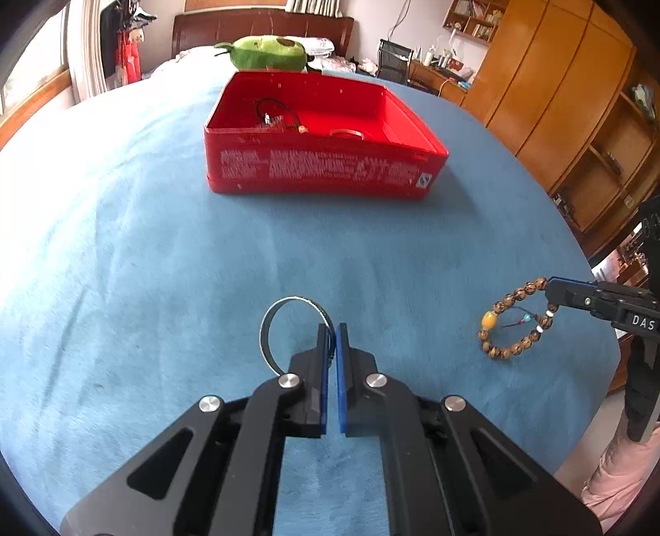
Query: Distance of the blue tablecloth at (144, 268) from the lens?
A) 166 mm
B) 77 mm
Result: A
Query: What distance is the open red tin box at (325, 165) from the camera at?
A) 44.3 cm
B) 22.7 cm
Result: B
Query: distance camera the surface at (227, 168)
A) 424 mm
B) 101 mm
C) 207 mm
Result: C
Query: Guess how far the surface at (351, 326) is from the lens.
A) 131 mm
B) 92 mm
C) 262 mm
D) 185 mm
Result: D
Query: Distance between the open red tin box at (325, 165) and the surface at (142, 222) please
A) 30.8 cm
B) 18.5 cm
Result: B
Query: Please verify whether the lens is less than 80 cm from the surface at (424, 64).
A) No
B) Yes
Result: A
